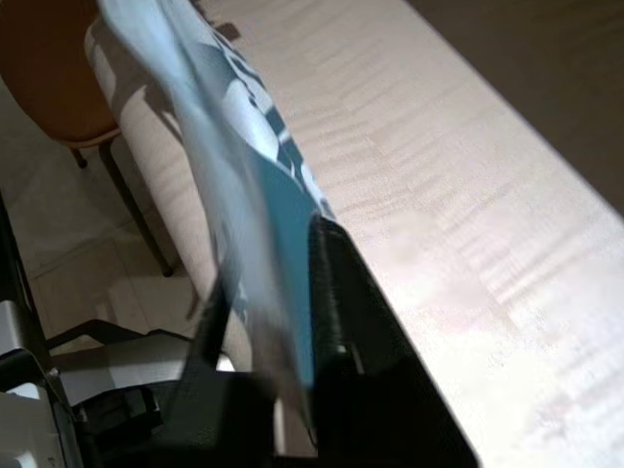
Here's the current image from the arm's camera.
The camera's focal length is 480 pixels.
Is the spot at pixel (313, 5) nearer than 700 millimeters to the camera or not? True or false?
true
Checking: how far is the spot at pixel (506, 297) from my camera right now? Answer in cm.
around 25.4 centimeters
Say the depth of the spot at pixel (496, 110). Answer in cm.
around 30.3 centimeters
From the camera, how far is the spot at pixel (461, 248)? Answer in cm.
around 26.6 centimeters
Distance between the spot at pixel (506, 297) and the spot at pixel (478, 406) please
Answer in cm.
around 5.7 centimeters
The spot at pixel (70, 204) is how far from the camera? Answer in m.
around 1.191 meters
